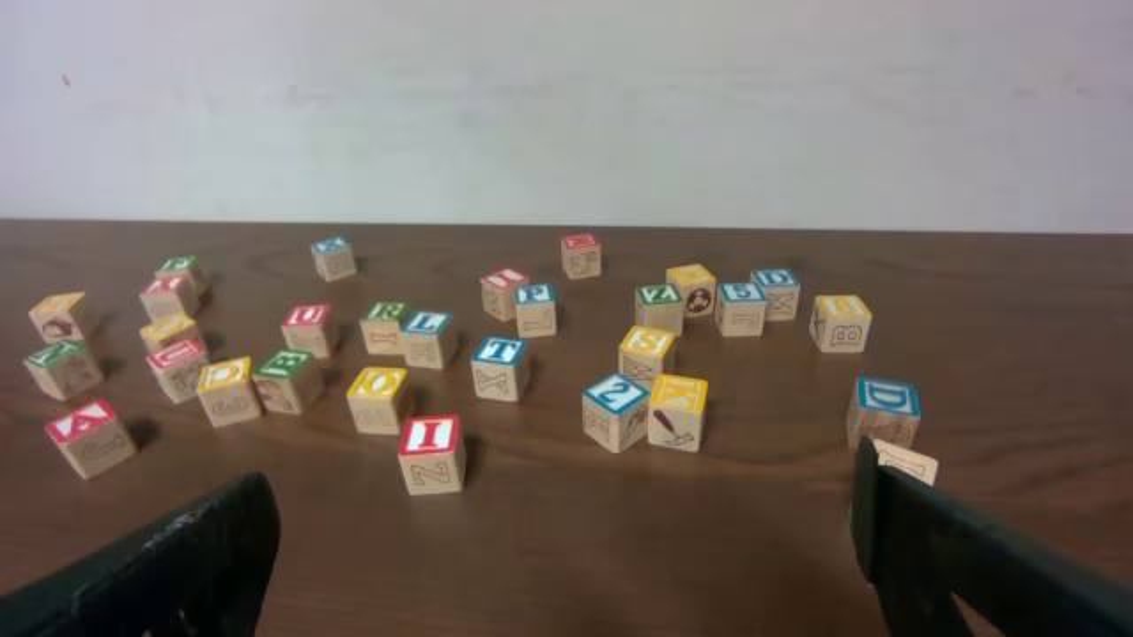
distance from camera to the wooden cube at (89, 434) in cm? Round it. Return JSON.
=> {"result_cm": 33}
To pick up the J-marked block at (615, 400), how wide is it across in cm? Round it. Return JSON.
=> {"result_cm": 4}
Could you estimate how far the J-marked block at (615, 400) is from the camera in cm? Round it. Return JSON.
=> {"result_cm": 32}
